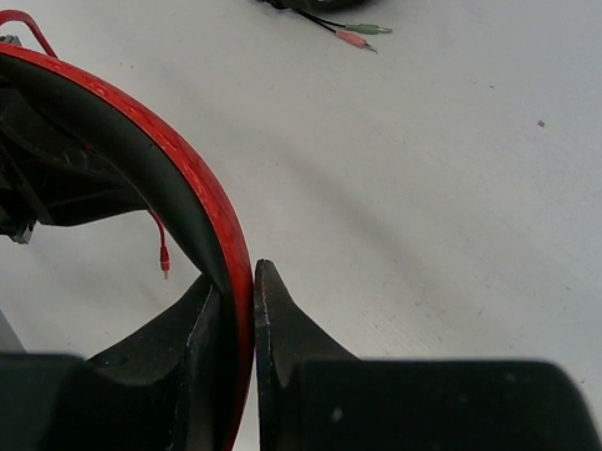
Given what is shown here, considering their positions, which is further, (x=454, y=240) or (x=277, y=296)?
(x=454, y=240)

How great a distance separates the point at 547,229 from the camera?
413 mm

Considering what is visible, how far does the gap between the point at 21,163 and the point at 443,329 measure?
0.323 metres

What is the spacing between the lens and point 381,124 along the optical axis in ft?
1.533

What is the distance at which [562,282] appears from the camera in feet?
1.304

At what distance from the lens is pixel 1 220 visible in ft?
0.905

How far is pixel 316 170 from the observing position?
460 mm

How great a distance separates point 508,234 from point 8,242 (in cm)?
47.8

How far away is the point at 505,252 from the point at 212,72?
0.340 metres

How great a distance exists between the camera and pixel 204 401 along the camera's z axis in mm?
93

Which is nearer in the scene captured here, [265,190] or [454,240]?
[454,240]

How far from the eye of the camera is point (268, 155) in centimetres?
47.3

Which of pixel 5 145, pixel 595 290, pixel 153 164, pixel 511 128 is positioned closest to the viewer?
pixel 153 164

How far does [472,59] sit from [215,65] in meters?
0.261

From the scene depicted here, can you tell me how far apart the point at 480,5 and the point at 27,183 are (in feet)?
1.488

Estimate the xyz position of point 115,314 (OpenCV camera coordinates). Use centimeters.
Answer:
(-17.1, 8.2, 43.7)

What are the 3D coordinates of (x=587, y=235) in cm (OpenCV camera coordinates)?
(23.0, 0.8, 40.7)

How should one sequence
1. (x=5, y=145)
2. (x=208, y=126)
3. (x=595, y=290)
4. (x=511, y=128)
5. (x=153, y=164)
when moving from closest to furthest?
(x=153, y=164), (x=5, y=145), (x=595, y=290), (x=511, y=128), (x=208, y=126)

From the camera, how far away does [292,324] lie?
3.90 inches

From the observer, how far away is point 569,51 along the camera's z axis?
18.35 inches

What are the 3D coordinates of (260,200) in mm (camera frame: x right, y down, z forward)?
(-39, -23, 458)

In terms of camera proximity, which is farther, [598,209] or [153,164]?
[598,209]

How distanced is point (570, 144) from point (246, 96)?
0.993 feet
